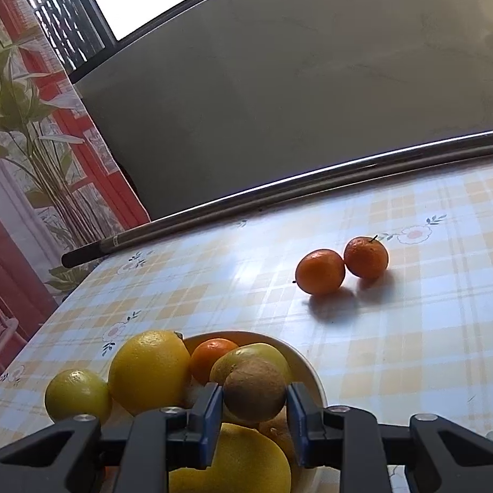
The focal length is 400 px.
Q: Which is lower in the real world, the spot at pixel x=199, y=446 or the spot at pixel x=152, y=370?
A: The spot at pixel x=152, y=370
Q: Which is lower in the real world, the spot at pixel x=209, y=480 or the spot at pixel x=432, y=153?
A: The spot at pixel x=432, y=153
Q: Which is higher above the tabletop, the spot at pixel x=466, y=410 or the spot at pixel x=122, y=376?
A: The spot at pixel x=122, y=376
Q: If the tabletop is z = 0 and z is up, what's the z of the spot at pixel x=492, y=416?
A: About 0.0 inches
